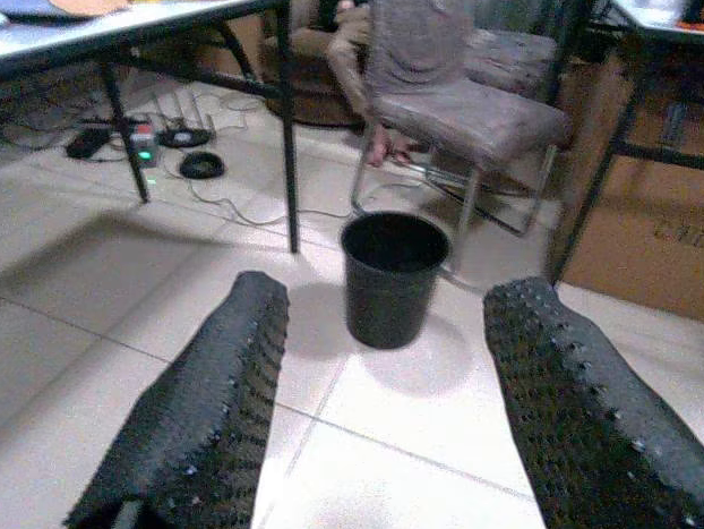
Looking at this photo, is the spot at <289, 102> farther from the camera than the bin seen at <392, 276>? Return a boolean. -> true
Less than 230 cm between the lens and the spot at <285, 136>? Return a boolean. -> true
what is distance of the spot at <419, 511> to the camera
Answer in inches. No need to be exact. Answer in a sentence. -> In this image, the depth of the spot at <419, 511> is roughly 33 in.
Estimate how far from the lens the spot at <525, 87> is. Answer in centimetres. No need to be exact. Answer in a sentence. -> Looking through the camera, the spot at <525, 87> is about 151 cm away.
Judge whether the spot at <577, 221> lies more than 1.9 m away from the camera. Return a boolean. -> false
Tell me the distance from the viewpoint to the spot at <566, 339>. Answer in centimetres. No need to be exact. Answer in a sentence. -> Looking through the camera, the spot at <566, 339> is about 7 cm away.
